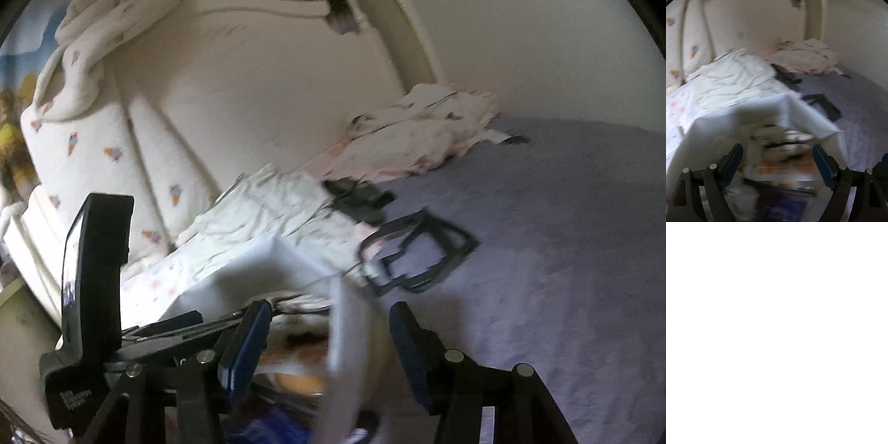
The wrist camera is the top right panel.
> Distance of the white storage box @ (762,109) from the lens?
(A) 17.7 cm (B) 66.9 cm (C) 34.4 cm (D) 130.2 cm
A
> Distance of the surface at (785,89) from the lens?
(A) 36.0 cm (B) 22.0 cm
A
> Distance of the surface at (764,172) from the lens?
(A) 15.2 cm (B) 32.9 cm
A
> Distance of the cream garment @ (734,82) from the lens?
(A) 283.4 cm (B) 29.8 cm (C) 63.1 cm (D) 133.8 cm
B
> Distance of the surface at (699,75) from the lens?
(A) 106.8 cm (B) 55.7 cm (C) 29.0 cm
C
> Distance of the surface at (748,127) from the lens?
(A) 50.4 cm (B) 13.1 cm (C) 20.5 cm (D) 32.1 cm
C
